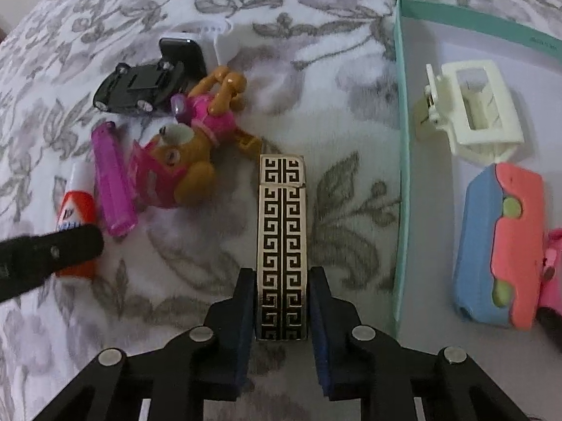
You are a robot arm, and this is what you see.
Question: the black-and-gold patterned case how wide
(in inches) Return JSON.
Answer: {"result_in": 0.8}

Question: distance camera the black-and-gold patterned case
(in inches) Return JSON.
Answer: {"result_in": 4.8}

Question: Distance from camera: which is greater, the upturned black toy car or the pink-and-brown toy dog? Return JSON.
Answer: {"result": "upturned black toy car"}

